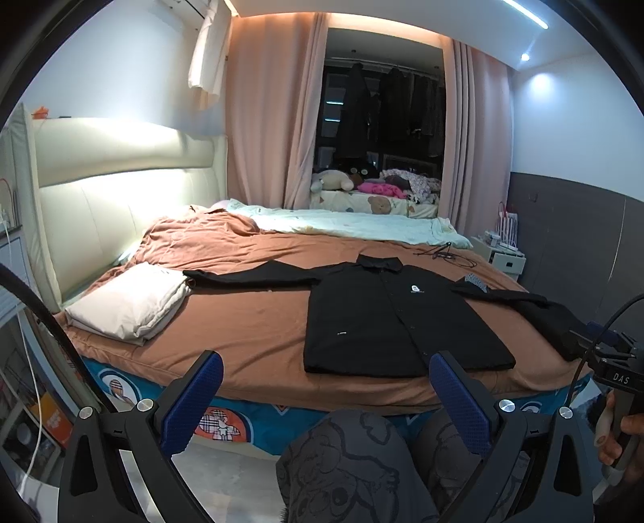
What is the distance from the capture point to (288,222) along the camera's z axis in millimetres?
1382

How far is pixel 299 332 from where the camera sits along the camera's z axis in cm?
49.7

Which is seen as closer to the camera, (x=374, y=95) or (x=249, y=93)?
(x=249, y=93)

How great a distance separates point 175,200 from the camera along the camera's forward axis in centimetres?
117.6

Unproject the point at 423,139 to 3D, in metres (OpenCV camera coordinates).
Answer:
(0.993, -1.365, 2.056)

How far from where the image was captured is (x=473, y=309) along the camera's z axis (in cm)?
64.0

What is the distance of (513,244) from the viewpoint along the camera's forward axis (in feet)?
5.50

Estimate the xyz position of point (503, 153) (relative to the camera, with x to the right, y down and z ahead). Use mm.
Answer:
(1617, -1109, 1576)

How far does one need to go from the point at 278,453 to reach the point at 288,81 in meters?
2.15

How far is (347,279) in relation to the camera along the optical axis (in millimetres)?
729

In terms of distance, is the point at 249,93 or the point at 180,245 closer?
the point at 180,245

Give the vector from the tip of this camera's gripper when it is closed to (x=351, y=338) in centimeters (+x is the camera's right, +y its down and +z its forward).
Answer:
(5.1, 7.7, 30.2)

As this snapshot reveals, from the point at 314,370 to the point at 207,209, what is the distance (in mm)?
1117

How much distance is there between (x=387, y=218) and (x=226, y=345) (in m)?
1.50

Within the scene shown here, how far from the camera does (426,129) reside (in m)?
1.89

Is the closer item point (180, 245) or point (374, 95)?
point (180, 245)

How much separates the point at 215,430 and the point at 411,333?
464 mm

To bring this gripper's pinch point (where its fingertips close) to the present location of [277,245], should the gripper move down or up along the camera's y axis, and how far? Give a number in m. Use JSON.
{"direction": "up", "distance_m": 0.174}

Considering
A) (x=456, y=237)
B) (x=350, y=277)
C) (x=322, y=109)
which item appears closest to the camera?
(x=350, y=277)

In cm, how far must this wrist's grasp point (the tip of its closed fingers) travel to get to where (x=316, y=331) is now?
31.1

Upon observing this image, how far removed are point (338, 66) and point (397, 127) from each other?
1.13 m

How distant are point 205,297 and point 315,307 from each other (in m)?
0.30

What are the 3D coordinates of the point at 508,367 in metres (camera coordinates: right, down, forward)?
(0.378, 0.187, 0.378)

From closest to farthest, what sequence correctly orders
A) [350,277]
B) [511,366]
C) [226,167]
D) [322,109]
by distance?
[511,366], [350,277], [226,167], [322,109]

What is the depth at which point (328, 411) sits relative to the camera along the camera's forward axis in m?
0.39

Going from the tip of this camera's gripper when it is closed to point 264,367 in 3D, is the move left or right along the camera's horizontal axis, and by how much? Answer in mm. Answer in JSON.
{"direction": "left", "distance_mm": 105}

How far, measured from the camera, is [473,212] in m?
1.79
